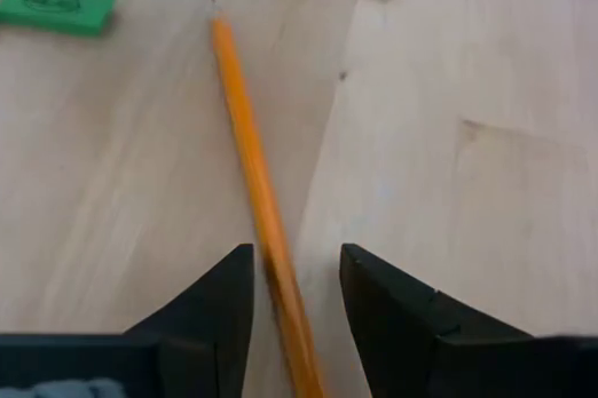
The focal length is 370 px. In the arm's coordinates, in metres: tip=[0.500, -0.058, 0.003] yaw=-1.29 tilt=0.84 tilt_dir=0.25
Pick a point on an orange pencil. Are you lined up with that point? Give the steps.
Orange pencil: at (267, 220)
Where the gripper would land if lowered vertically: (294, 263)
Error right in the picture ≈ -0.008 m
Error up in the picture ≈ 0.014 m
Picture right, in the arm's axes = (cos(yaw), sin(yaw)) = (cos(-1.29), sin(-1.29)) = (0.277, -0.961)
Picture up, in the arm's axes = (-sin(yaw), cos(yaw)) = (0.961, 0.277)
Move = error right · picture right + error up · picture up = -0.008 · (0.277, -0.961) + 0.014 · (0.961, 0.277) = (0.011, 0.012) m
Target = tip + move = (0.500, -0.058) + (0.011, 0.012) = (0.511, -0.046) m
Distance to move = √(0.011² + 0.012²) = 0.016 m
Lined up (within 0.02 m)? 0.016 < 0.02, so yes
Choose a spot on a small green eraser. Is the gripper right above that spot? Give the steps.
Small green eraser: at (67, 9)
Where the gripper would land if lowered vertically: (294, 263)
Error right in the picture ≈ -0.096 m
Error up in the picture ≈ 0.111 m
Picture right, in the arm's axes = (cos(yaw), sin(yaw)) = (cos(-1.29), sin(-1.29)) = (0.277, -0.961)
Picture up, in the arm's axes = (-sin(yaw), cos(yaw)) = (0.961, 0.277)
Move = error right · picture right + error up · picture up = -0.096 · (0.277, -0.961) + 0.111 · (0.961, 0.277) = (0.080, 0.123) m
Target = tip + move = (0.500, -0.058) + (0.080, 0.123) = (0.580, 0.065) m
Distance to move = √(0.080² + 0.123²) = 0.147 m
Lined up (within 0.02 m)? 0.147 ≥ 0.02, so no
